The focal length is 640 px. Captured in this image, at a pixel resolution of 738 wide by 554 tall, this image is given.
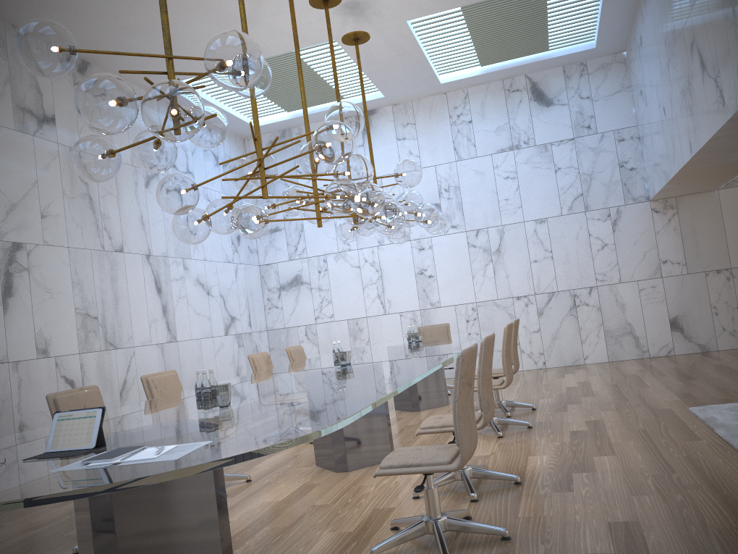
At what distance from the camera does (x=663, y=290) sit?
33.7 ft

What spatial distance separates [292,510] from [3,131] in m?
5.27

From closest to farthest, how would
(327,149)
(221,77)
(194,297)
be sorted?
(221,77)
(327,149)
(194,297)

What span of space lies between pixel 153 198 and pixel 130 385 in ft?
9.02

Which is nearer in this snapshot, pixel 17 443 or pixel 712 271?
pixel 17 443

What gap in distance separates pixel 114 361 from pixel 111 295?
0.82 m

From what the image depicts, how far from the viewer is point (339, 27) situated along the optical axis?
328 inches

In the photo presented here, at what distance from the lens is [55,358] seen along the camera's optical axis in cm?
708

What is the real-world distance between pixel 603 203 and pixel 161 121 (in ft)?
29.9

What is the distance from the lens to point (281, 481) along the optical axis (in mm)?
5193

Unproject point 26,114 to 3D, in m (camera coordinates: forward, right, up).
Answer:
(7.20, -3.84, 1.82)

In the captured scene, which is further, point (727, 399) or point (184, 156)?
point (184, 156)

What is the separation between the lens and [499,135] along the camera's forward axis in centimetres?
1108

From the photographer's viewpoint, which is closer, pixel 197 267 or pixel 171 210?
pixel 171 210

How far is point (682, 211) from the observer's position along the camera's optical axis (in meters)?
10.2

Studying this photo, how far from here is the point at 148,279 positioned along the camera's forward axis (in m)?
8.91

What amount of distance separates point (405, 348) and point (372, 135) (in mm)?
5833

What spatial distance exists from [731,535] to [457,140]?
29.8 feet

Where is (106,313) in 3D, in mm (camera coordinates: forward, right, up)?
(7987, -3265, -459)

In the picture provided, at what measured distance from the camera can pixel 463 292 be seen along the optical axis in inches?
440

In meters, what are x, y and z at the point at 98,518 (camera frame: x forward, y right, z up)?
(2.55, -1.07, -0.96)

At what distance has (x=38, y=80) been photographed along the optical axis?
24.5 ft

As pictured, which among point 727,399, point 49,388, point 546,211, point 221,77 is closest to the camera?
point 221,77
